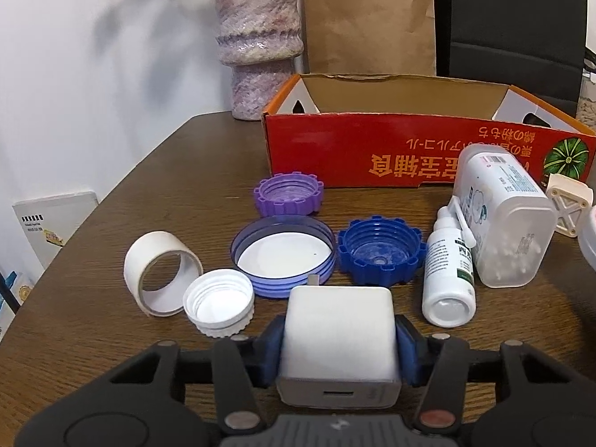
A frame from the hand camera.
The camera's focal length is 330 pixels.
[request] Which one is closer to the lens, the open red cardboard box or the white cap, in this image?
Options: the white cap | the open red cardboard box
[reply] the white cap
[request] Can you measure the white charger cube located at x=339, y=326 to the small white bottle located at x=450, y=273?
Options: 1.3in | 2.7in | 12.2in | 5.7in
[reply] 2.7in
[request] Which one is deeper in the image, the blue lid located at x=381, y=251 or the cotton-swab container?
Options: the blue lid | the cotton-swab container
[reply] the blue lid
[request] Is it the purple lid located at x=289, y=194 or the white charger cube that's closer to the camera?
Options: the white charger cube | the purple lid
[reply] the white charger cube
